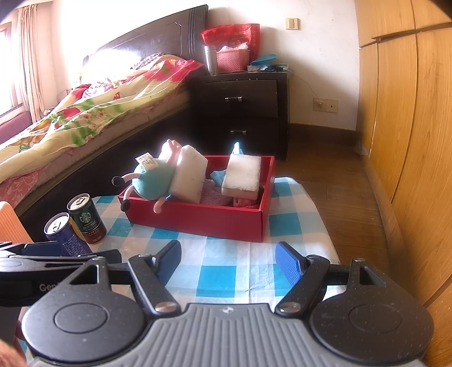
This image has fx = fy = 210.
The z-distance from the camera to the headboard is 49.5 inches.
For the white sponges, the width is 2.3 inches.
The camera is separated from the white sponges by 14.1 inches.
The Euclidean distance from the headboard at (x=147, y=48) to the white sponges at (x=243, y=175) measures 62.1 inches.
